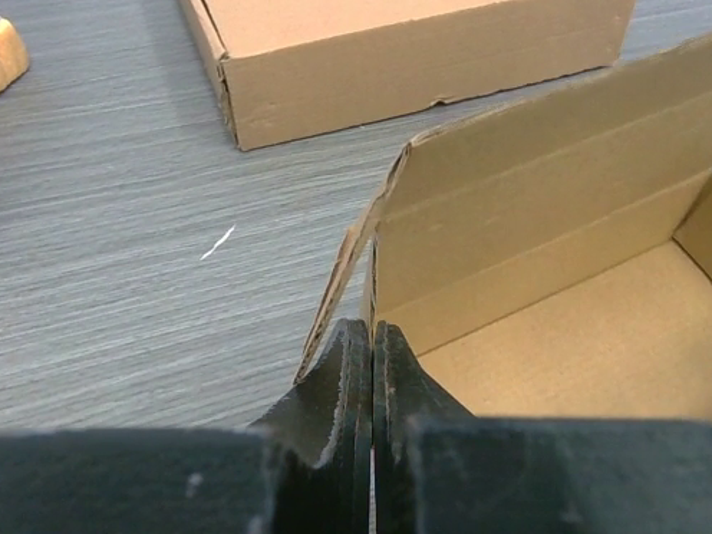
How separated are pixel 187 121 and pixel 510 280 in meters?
0.217

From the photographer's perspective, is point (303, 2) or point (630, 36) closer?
point (303, 2)

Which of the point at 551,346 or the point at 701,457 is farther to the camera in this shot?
the point at 551,346

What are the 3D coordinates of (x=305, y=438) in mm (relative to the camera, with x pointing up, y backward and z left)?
(-23, -76, 7)

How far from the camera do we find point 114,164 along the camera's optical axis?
1.043ft

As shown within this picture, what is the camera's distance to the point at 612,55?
1.204 feet

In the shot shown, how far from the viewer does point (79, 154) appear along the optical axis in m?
0.322

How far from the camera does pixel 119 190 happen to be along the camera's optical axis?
308 millimetres

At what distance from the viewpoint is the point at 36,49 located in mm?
373

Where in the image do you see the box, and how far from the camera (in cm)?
[599,323], 25.6 cm

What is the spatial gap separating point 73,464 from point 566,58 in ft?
1.259

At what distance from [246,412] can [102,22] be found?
0.988 ft

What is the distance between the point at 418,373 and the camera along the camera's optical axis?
0.106 metres

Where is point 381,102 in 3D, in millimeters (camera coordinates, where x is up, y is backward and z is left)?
(96, -329, -15)

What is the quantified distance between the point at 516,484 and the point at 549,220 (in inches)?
6.88

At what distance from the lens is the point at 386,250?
0.154m

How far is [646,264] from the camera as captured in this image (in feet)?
0.892

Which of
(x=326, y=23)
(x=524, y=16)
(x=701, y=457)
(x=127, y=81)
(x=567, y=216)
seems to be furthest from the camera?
(x=127, y=81)
